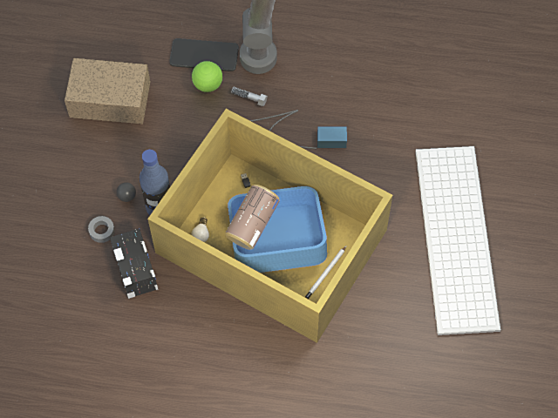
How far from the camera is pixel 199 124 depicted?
291.2cm

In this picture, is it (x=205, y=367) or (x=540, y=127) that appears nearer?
(x=205, y=367)

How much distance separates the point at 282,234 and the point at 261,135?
0.217 m

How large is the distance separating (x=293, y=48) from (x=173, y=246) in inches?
23.96

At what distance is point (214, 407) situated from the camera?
8.611 ft

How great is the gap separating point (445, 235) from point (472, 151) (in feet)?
0.711

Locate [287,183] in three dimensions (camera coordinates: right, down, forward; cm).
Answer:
(1.8, -5.6, 284.1)

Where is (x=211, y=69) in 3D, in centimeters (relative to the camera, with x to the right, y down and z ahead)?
(-15.1, -31.3, 289.6)

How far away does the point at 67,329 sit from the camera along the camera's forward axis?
2699 millimetres

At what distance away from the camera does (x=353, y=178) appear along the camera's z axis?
2659 millimetres

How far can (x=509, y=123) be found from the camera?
2.909m

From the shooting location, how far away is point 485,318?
8.826ft

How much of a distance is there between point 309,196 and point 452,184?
315mm

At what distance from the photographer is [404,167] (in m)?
2.861

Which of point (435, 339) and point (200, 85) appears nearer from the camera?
point (435, 339)

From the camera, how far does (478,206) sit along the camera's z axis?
9.185ft

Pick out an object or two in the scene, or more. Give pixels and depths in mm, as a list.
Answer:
- can (252,217): 2626 mm
